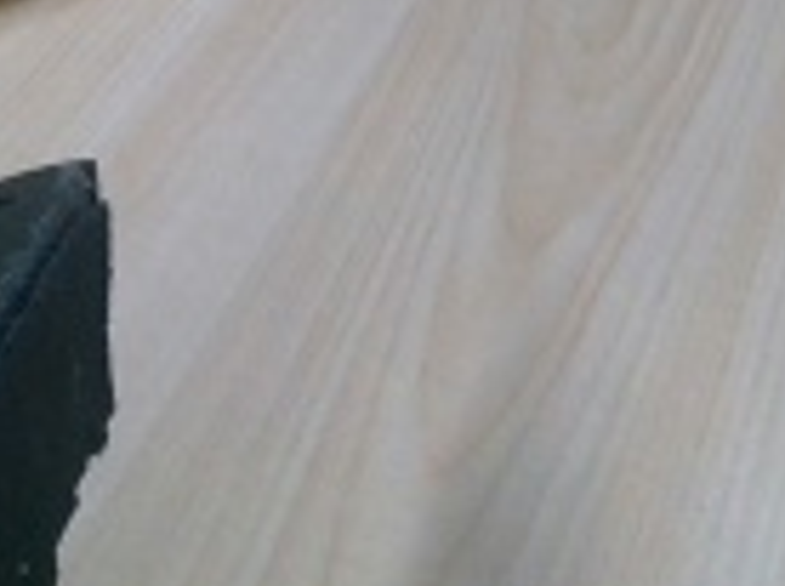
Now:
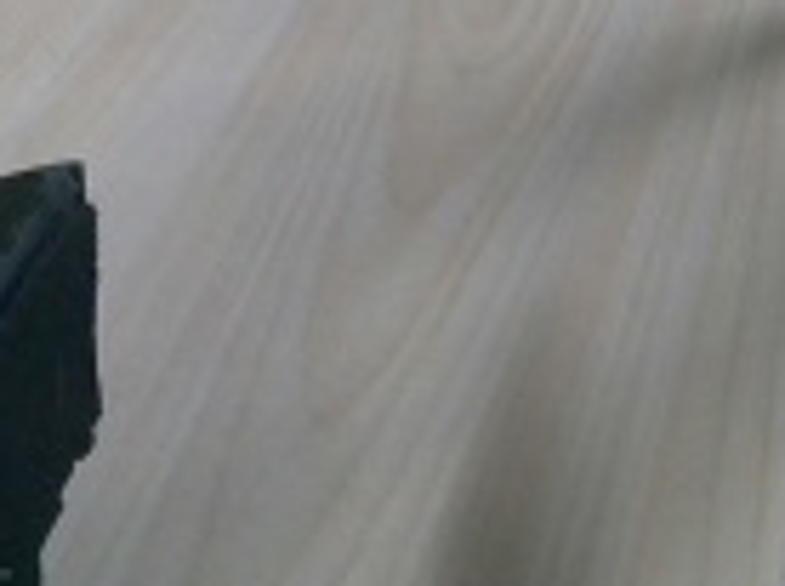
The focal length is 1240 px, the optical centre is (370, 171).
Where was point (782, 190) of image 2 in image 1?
out of view
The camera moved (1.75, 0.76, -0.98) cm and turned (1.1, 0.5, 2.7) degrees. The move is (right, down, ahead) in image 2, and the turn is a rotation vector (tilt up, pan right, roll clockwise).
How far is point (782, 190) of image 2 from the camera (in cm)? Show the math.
In image 1: out of view, so can't triangulate
Depth by eye: about 21.8 cm
